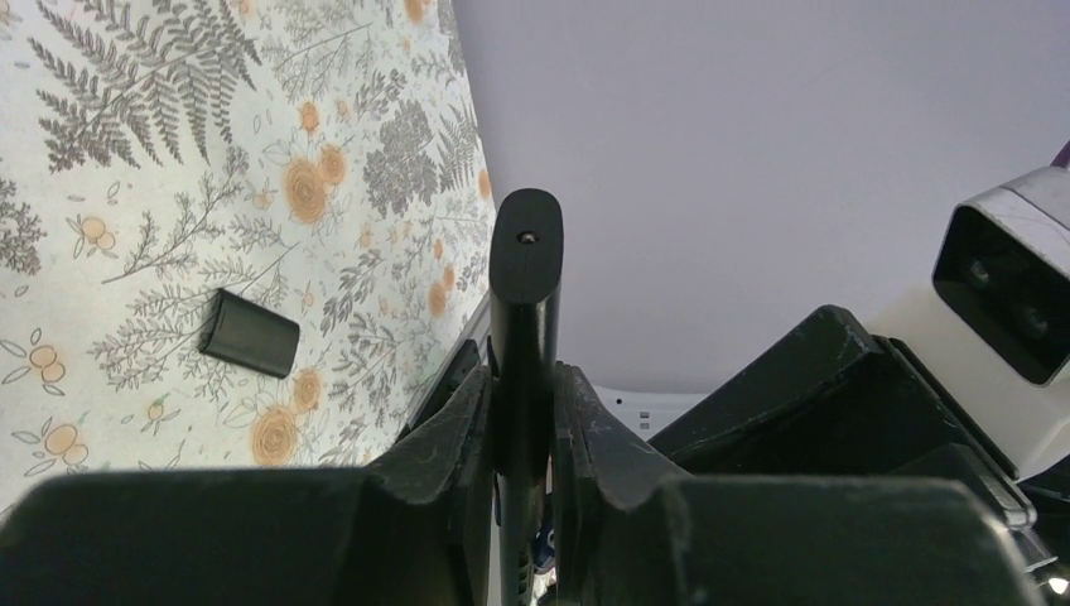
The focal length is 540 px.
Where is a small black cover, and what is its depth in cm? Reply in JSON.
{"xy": [254, 335], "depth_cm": 32.8}
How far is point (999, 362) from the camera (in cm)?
14.7
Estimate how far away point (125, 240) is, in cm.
26.1
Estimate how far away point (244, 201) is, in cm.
33.3
